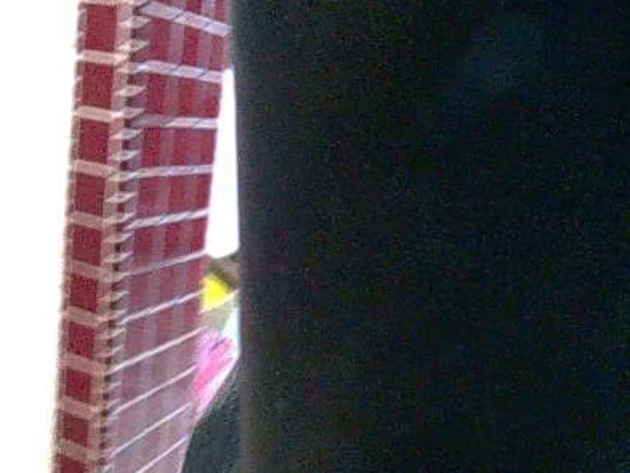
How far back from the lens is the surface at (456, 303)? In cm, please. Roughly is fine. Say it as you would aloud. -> Six centimetres.
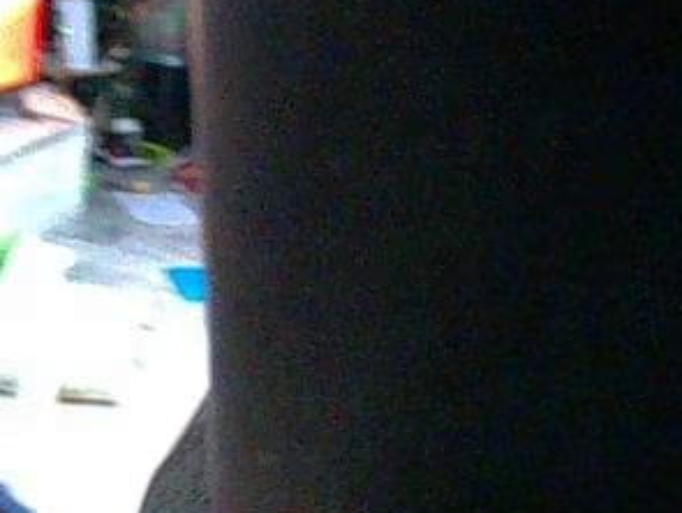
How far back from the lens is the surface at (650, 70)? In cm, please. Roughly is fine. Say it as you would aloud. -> Five centimetres.
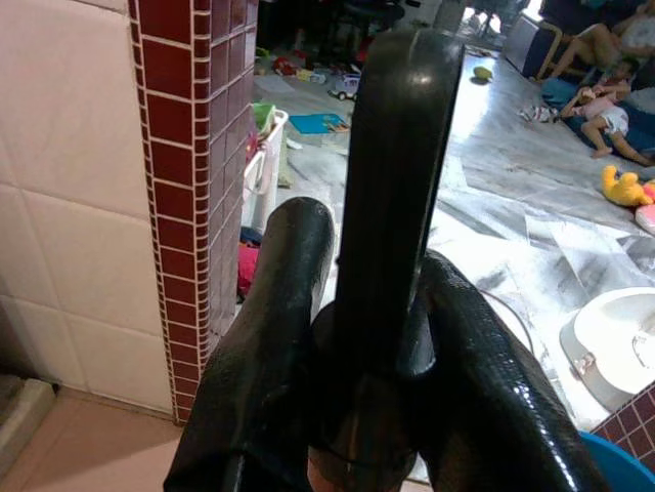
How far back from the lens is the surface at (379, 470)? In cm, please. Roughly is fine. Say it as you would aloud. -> Seven centimetres.
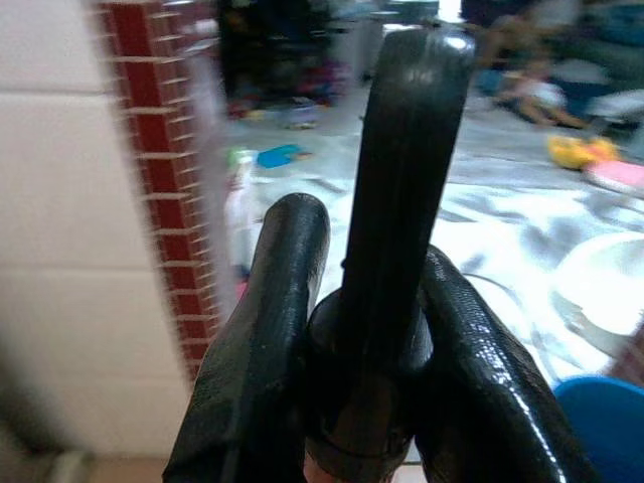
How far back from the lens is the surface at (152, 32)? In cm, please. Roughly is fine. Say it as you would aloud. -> Forty centimetres.
